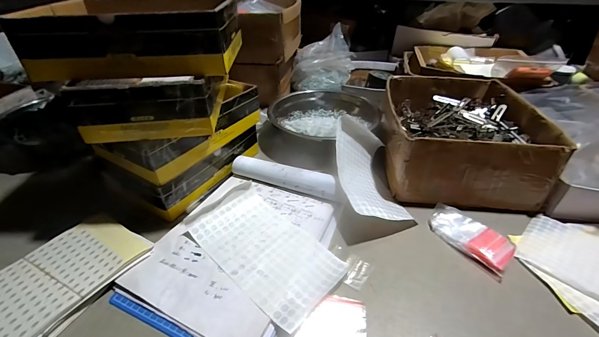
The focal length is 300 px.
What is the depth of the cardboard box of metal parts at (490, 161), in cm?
59.9
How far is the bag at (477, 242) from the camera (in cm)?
45.4
